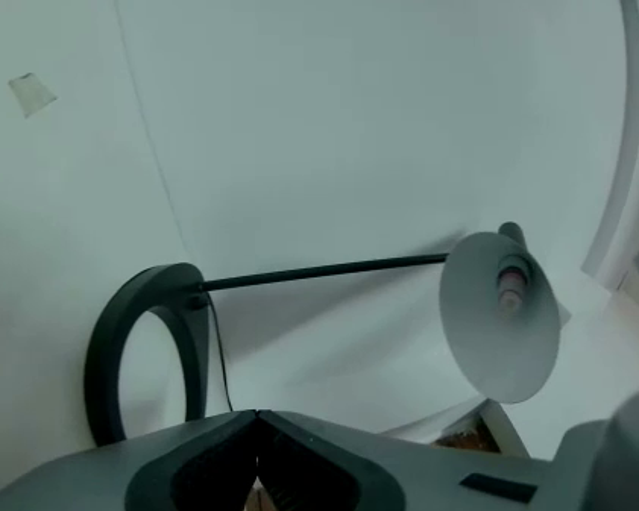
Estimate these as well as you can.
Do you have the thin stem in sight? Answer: yes
